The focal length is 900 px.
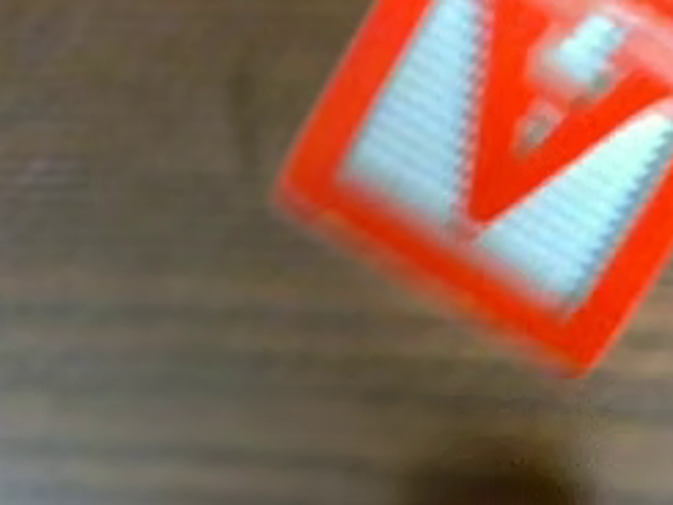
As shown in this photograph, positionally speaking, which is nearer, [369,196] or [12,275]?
[369,196]

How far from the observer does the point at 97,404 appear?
0.113 meters

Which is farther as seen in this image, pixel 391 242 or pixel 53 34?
pixel 53 34

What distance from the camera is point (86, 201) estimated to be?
11.4 cm

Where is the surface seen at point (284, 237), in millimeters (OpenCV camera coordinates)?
(-6, -2, 109)

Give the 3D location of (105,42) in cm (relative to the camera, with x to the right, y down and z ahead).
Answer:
(-2.7, -2.5, 11.3)

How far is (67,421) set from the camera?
11.4 cm

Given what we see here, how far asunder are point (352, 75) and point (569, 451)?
53 mm

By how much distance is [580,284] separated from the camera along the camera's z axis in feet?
0.238

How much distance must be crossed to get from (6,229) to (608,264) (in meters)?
0.076

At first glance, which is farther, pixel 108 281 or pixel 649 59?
pixel 108 281

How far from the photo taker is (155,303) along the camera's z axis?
0.112 metres

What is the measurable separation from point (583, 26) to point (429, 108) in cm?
1.4

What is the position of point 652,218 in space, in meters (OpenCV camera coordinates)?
(0.026, -0.003, 0.072)

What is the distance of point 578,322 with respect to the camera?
2.86 inches

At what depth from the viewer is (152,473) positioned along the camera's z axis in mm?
112

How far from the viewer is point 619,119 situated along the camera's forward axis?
7.2cm

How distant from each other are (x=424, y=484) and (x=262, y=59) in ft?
0.178

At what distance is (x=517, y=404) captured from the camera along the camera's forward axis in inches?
4.09

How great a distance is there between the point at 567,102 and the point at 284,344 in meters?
0.050
